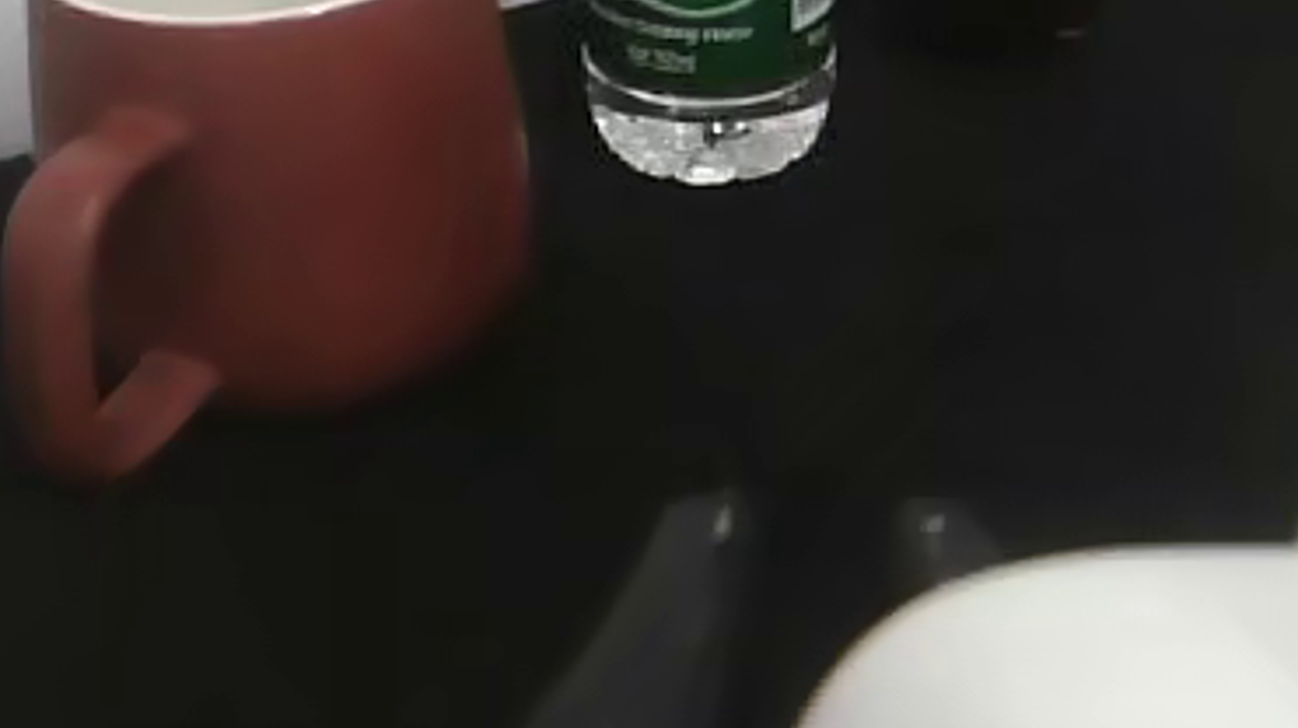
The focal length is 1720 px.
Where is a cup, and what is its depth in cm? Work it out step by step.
Pixel: (271, 215)
Opposite edges: (19, 198), (517, 98)
Span in the image = √((517 − 19)² + (198 − 98)²) = 508 px
True span ≈ 8.8 cm
Depth = focal length × true span / span in the image = 1720 × 8.8 / 508 = 29.8 cm
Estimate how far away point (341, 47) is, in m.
0.275
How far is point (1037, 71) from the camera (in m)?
0.416
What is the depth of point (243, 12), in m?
0.332
